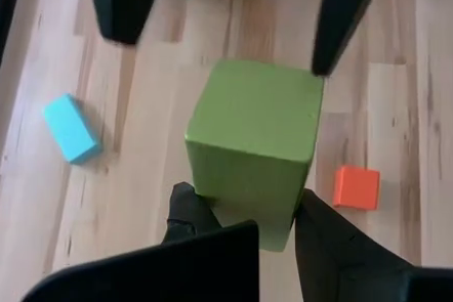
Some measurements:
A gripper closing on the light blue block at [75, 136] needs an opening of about 31 mm.
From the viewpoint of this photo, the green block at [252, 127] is 78 mm away.
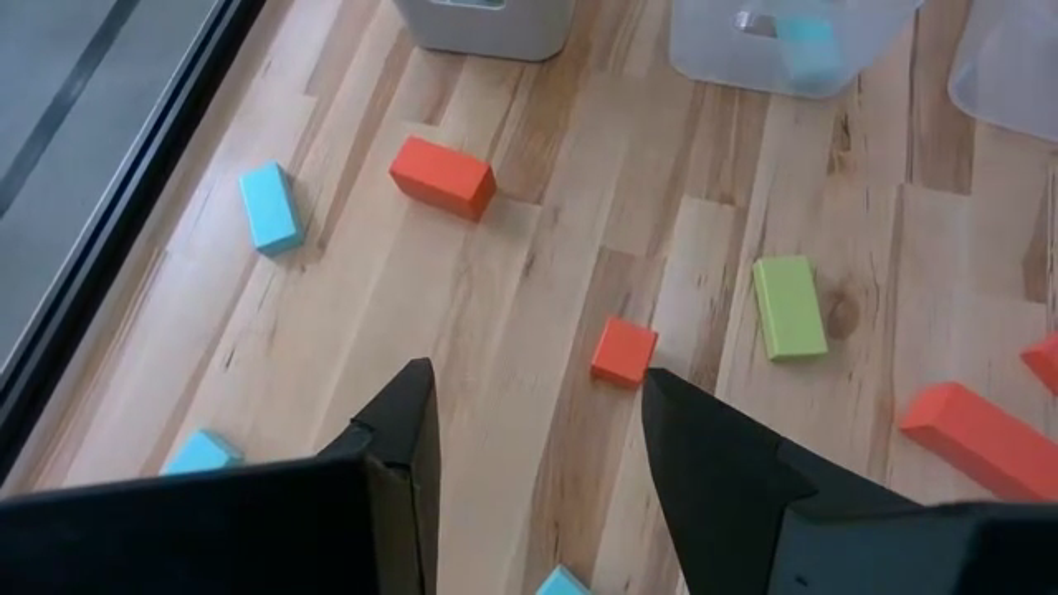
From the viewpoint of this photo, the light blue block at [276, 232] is 354 mm away.
